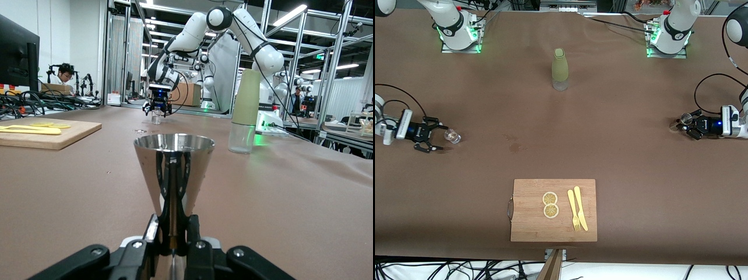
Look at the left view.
Which is nearest the camera out of the spot at (134, 230) and the spot at (151, 160)? Answer: Looking at the spot at (134, 230) and the spot at (151, 160), the camera sits closer to the spot at (151, 160).
Which is further off, the silver hourglass jigger located at (172, 175) or the spot at (20, 35)? Answer: Of the silver hourglass jigger located at (172, 175) and the spot at (20, 35), the one sitting further away is the spot at (20, 35).
Is the spot at (328, 200) in front of the spot at (224, 205), as seen from the camera? (yes/no) Answer: no
Tell me the distance from the viewpoint to the spot at (323, 129). (in centimetres) Answer: From the lens, the spot at (323, 129) is about 190 cm away.
Measure how far the spot at (224, 205) and the silver hourglass jigger located at (172, 175) are from each other. (in centimetres) Answer: The spot at (224, 205) and the silver hourglass jigger located at (172, 175) are 23 cm apart.
depth from camera for the spot at (168, 119)
(in centimetres) Answer: From where the picture was taken, the spot at (168, 119) is about 132 cm away.
